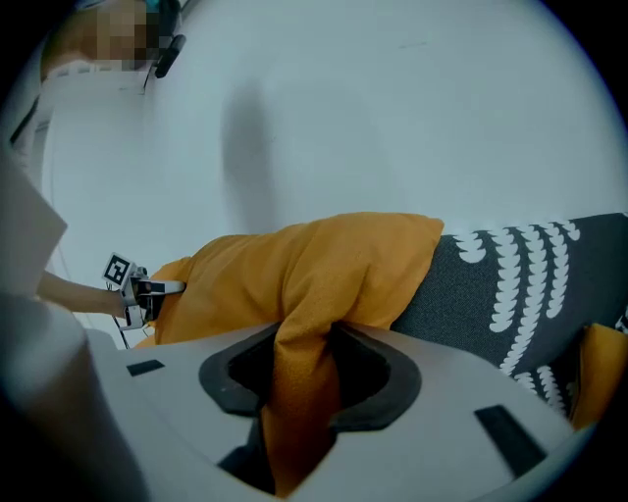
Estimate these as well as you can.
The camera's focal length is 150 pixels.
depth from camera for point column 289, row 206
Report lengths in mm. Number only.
351

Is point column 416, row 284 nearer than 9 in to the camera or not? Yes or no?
yes

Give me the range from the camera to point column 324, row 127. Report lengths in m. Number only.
0.25

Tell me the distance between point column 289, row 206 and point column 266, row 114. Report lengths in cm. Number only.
25

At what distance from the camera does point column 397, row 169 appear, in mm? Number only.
219

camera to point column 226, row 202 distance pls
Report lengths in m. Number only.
0.47

